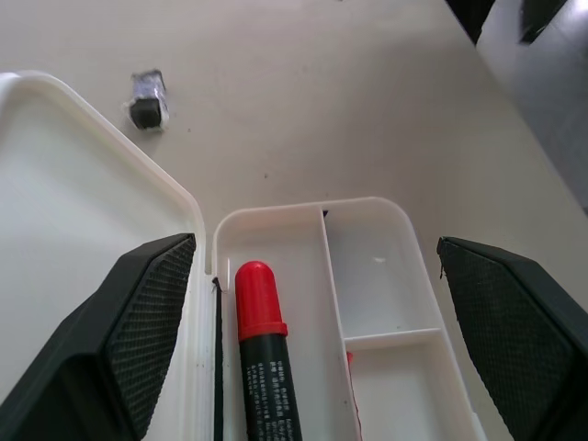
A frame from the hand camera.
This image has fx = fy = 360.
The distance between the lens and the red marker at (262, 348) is 15.0 cm.
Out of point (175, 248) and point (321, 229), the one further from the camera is point (321, 229).
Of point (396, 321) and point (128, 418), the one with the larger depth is point (396, 321).
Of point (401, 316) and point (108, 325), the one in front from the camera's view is point (108, 325).
